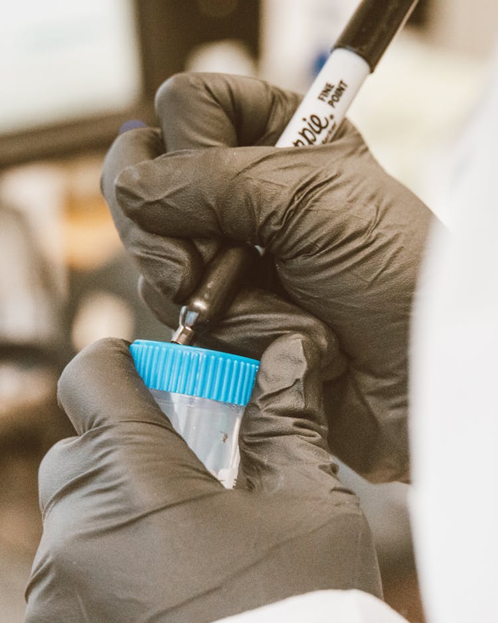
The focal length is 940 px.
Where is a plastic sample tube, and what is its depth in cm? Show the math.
Pixel: (200, 398)
Edge pixels: (164, 343), (236, 479)
Size in the image = √((236 - 164)² + (479 - 343)²) = 154 px
Physical size ≈ 4.1 cm
Depth = focal length · physical size / size in the image = 940 · 4.1 / 154 = 25.0 cm
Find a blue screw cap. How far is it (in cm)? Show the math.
Pixel: (194, 371)
Edge pixels: (132, 356), (253, 383)
Size in the image = √((253 - 132)² + (383 - 356)²) = 124 px
Physical size ≈ 3.2 cm
Depth = focal length · physical size / size in the image = 940 · 3.2 / 124 = 24.3 cm
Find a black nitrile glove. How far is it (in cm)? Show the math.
Pixel: (298, 230)
Edge pixels: (159, 93), (408, 472)
Size in the image = √((408 - 159)² + (472 - 93)²) = 453 px
Physical size ≈ 13.4 cm
Depth = focal length · physical size / size in the image = 940 · 13.4 / 453 = 27.8 cm
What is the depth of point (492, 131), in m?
0.171
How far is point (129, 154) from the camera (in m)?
0.288
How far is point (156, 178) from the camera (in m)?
0.268
